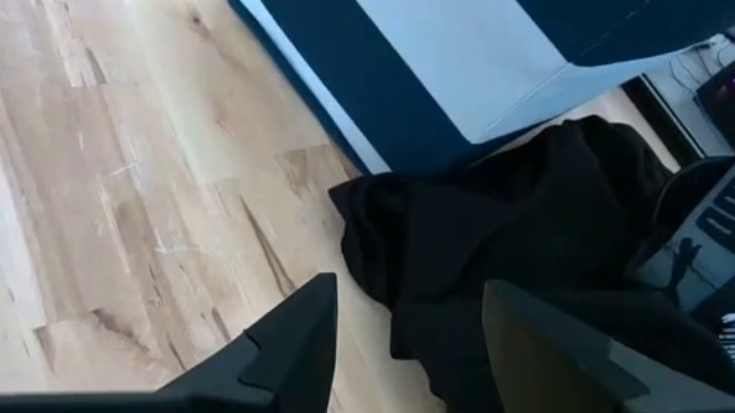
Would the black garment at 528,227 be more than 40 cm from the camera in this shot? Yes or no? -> no
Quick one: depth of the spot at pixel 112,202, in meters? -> 0.238 m
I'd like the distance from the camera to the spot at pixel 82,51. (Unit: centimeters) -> 27.2 cm
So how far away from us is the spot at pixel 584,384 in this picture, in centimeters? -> 6.6 cm
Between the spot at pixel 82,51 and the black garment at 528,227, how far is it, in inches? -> 10.5 in
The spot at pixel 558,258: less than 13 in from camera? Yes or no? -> yes
